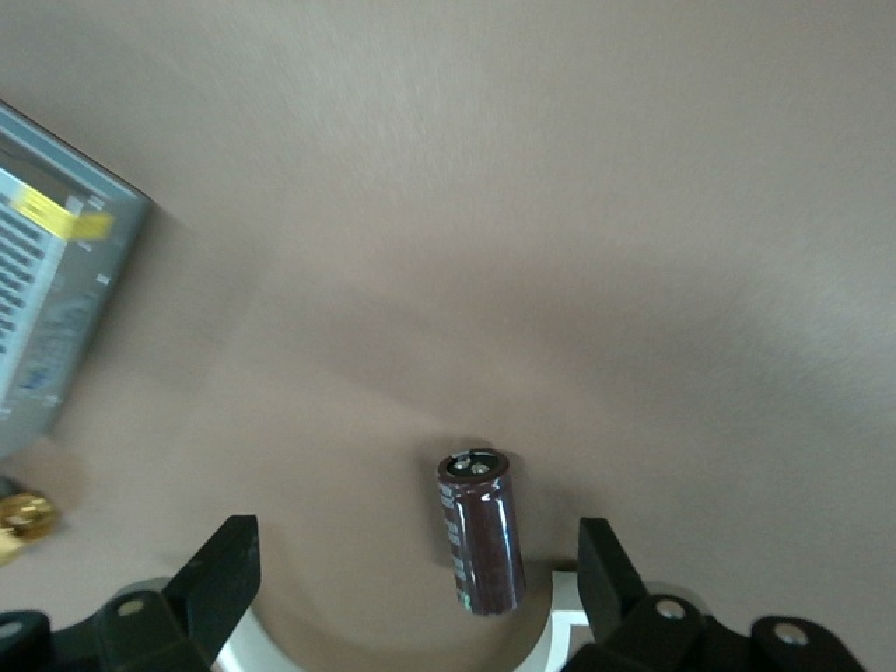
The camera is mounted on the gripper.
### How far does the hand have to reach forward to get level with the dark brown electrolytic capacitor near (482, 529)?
4.7 cm

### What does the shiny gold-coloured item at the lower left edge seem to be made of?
Metal, probably brass

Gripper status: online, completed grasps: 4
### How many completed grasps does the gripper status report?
4 grasps

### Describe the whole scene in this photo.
A dark brown cylinder with two terminals on its end lies on a plain beige surface, between the black fingers of a gripper. At the left edge there is part of a grey-blue box with slots and a yellow strip, with a shiny brass-coloured item below it. Soft shadows fall across the otherwise empty surface.

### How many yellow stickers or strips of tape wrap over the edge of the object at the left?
One

